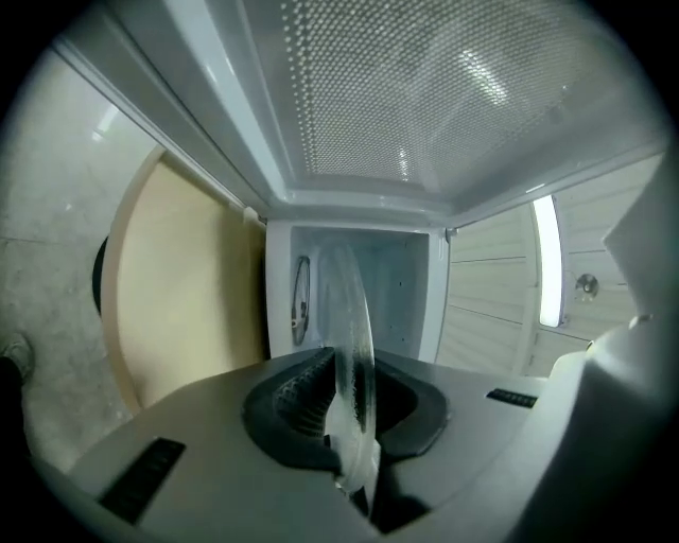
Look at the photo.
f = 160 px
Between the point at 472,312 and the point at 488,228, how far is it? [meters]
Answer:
1.244 m
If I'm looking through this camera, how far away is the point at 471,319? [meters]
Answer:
1.989 m
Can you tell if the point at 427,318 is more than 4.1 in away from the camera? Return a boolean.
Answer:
True
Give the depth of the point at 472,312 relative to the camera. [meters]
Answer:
1.984 m
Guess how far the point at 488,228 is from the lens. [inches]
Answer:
67.5 in
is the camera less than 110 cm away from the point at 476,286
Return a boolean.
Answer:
False
